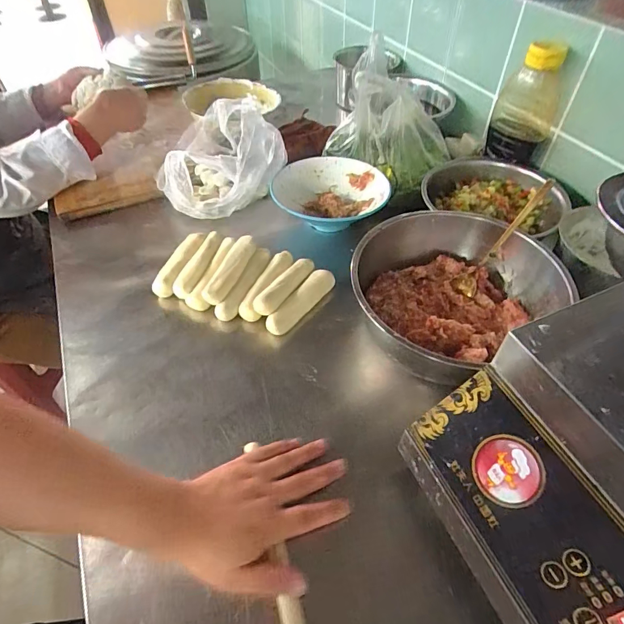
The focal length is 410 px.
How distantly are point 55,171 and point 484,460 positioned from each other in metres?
0.791

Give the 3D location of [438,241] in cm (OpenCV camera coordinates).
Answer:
(18.5, -10.3, 59.8)

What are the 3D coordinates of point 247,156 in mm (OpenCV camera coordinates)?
(-111, -266, 699)

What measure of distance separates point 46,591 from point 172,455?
3.755 feet

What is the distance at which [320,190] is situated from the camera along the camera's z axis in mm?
748

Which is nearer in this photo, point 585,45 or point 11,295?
point 585,45

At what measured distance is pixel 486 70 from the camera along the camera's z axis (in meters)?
1.173

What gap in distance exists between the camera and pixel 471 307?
568 mm

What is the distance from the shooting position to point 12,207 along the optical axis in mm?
706

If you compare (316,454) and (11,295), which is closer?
(316,454)

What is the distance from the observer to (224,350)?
56.3 cm

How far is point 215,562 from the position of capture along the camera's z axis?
35.4 centimetres

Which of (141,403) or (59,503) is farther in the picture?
(141,403)

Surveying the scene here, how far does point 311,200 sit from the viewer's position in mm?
732

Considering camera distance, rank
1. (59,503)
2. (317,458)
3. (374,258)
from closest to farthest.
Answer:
(59,503) < (317,458) < (374,258)

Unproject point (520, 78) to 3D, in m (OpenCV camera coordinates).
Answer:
(0.348, -0.391, 0.681)

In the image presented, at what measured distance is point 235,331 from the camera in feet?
1.901

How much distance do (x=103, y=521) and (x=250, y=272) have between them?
1.193 feet

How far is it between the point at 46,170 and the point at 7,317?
0.375 metres

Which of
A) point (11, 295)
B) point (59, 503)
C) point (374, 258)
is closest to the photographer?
point (59, 503)

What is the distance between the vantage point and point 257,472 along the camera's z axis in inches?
16.16

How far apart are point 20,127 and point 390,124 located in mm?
939

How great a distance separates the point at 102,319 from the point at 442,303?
494 millimetres
